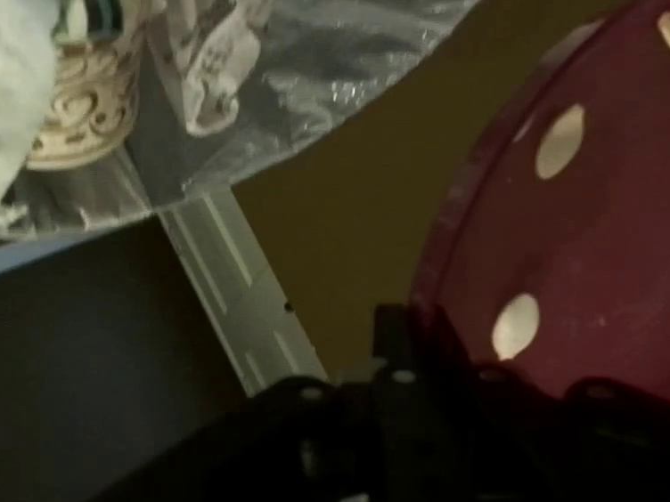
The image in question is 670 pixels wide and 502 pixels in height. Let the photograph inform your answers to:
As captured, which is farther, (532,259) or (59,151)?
(59,151)

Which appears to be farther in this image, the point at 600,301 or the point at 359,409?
the point at 600,301

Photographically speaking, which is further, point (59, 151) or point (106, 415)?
point (106, 415)

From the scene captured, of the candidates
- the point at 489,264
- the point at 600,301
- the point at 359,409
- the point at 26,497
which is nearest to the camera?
the point at 359,409

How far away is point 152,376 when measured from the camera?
3.282 metres

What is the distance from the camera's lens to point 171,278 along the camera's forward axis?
3513 mm

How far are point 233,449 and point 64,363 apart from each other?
132.90 inches

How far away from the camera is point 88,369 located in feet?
10.448

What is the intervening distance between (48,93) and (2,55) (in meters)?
0.015

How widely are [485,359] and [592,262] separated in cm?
4.4

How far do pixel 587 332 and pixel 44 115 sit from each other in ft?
0.583

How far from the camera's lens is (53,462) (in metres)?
2.960

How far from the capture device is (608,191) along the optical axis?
0.184 m

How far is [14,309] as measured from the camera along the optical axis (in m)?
3.177

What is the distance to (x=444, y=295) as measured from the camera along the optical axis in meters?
0.158

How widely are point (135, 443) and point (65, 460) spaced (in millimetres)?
334

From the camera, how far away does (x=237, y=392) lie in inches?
134.48

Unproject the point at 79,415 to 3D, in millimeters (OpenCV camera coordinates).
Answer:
(-1250, 805, 3086)

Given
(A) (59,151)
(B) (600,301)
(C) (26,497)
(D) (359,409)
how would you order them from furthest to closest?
(C) (26,497), (A) (59,151), (B) (600,301), (D) (359,409)

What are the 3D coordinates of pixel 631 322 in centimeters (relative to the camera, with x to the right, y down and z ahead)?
(9.4, 2.3, 21.6)

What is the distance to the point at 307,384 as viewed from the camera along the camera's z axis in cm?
12.0

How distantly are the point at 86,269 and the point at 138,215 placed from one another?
3.247 meters

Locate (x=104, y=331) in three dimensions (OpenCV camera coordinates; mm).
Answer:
(-1192, 417, 3287)
